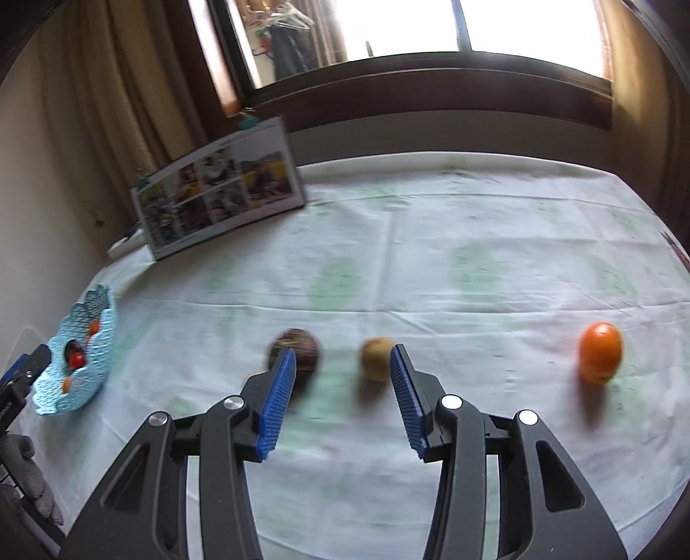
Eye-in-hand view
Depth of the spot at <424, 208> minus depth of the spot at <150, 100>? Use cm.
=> -21
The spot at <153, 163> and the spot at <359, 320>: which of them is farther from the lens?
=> spot at <153, 163>
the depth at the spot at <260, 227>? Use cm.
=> 36
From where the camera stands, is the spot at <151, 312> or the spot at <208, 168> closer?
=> spot at <151, 312>
